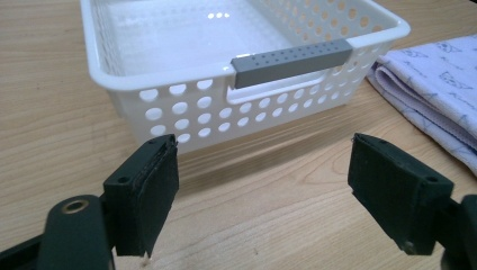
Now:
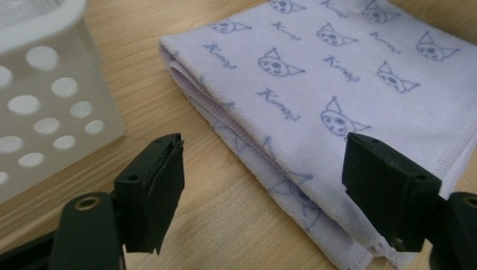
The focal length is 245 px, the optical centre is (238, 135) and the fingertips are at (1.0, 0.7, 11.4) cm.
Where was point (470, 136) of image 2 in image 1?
out of view
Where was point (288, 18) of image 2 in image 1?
[450, 55]
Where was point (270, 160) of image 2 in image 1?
[457, 132]
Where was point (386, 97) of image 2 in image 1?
out of view
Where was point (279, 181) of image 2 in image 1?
[462, 146]
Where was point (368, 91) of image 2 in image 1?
out of view
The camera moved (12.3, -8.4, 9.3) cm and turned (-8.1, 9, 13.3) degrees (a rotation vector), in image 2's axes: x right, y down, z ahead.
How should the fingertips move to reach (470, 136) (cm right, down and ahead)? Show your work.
In image 1: out of view, so can't triangulate
Depth by eye: about 14.4 cm
Right of the camera: about 13.8 cm
Down from the camera: about 0.1 cm
Offset = (right, down, depth) - fingertips = (13.8, 0.1, 14.4) - (1.0, 0.7, 11.4) = (12.8, -0.6, 3.0) cm
Between the fingers? no
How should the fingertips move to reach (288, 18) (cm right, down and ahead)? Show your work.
In image 1: (450, 55)
Lens distortion: small
Corrected for the turn = (450, 55) rotated by (8.1, -9, -13.3) degrees = (376, -16)
Shift in x = 376 - 288 = 88 px
Pixels from centre = 376 - 238 = 138 px
Depth = (focal length * move right - pixels from centre * move ahead) / shift = (245 * 12.3 - 138 * 9.3) / 88 = (3013.5 - 1283.4) / 88 = 1730.1 / 88 = 19.7 cm
Right of the camera = (x - centre x) * depth / focal length = (288 - 238) * 19.7 / 245 = 4.0 cm
Down from the camera = (y - centre y) * depth / focal length = (18 - 135) * 19.7 / 245 = -9.4 cm
Offset = (right, down, depth) - fingertips = (4.0, -9.4, 19.7) - (1.0, 0.7, 11.4) = (3.0, -10.1, 8.3) cm
Between the fingers? no
